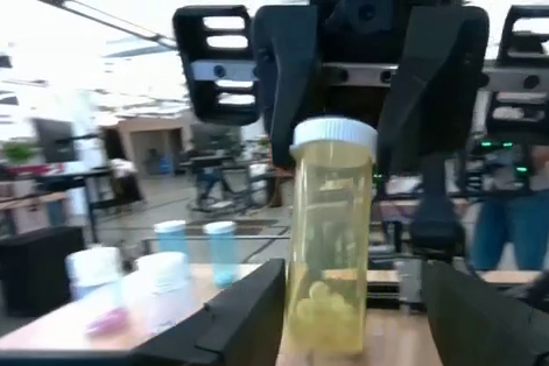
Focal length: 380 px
On which side, left or right, of the fingers is the yellow medicine bottle seen at (325, 252)? Answer in a sentence.
Pretty sure it's left.

